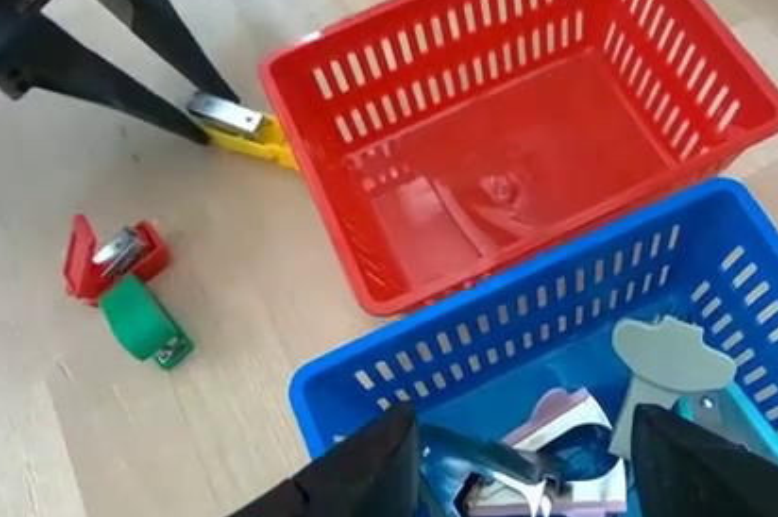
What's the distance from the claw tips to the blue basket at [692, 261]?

around 139 millimeters

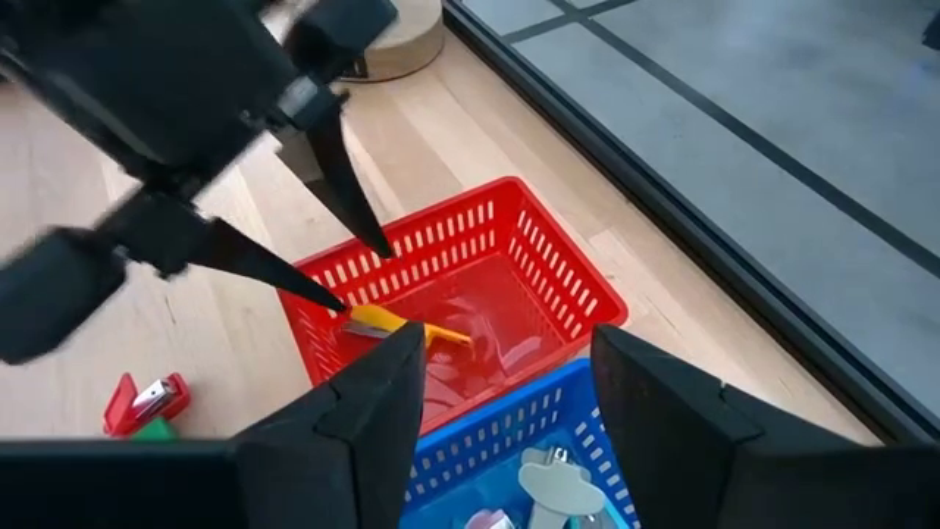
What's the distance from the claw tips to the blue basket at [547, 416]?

around 153 millimeters

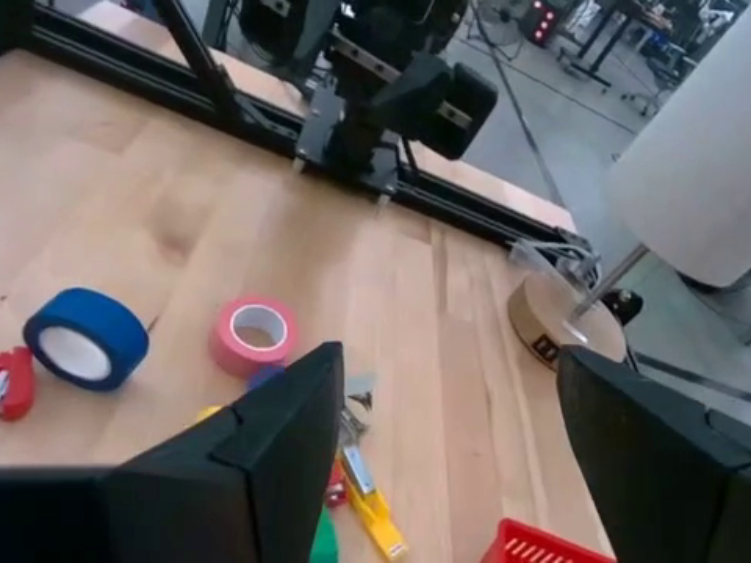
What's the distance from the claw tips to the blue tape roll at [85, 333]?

around 251 millimeters

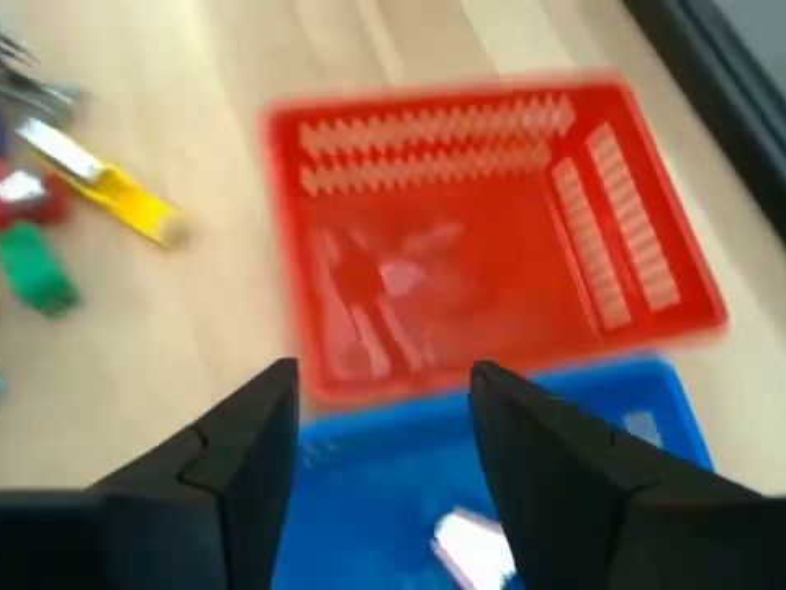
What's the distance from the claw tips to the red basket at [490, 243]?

around 160 millimeters

